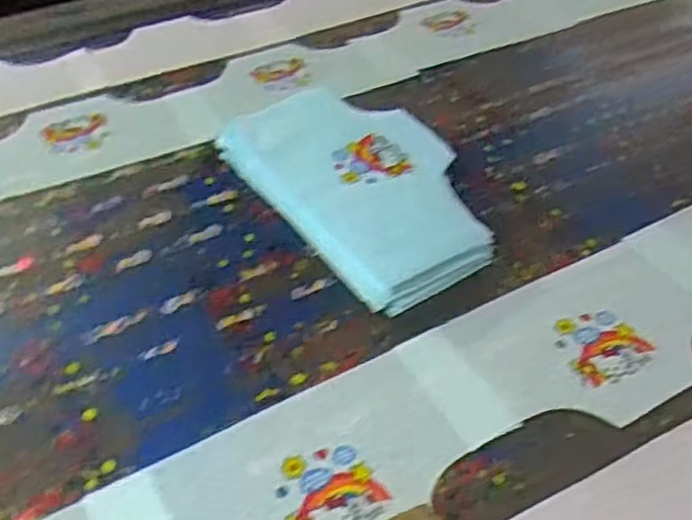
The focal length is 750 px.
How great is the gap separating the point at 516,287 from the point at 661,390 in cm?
16.4

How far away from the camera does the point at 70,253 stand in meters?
0.77

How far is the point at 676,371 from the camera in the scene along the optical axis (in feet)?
2.09

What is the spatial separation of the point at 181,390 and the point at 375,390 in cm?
16.7

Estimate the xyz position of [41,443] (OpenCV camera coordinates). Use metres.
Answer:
(-0.245, 0.148, 0.612)

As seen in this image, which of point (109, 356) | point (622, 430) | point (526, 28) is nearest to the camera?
point (622, 430)

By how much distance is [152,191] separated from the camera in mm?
835

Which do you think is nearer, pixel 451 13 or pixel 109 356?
pixel 109 356

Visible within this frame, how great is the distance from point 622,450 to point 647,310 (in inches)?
6.04

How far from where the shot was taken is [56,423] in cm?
62.6

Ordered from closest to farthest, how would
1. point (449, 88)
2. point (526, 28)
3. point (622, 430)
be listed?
point (622, 430) < point (449, 88) < point (526, 28)

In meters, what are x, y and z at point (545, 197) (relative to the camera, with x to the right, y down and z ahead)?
(0.218, -0.069, 0.810)

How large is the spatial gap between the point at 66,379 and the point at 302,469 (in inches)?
8.98

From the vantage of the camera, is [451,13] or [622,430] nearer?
[622,430]

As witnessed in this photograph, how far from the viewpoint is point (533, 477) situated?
57.9 centimetres

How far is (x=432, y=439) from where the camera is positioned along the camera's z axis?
0.60 metres

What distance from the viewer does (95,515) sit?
56.2 cm

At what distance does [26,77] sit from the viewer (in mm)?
990

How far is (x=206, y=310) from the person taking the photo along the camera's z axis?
714mm

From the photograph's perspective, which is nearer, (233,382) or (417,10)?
(233,382)

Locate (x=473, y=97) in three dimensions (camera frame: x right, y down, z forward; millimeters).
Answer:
(164, -210, 958)

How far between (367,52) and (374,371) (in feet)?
1.79

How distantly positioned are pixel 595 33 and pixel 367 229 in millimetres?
568
